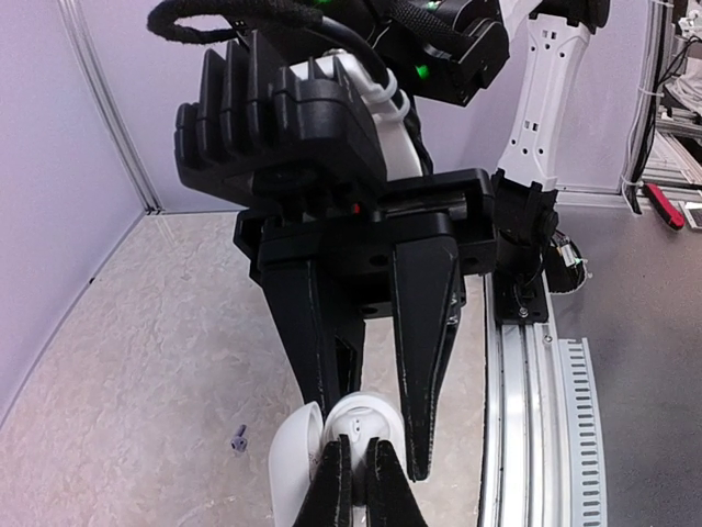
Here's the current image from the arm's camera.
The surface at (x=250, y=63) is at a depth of 6.1 centimeters.
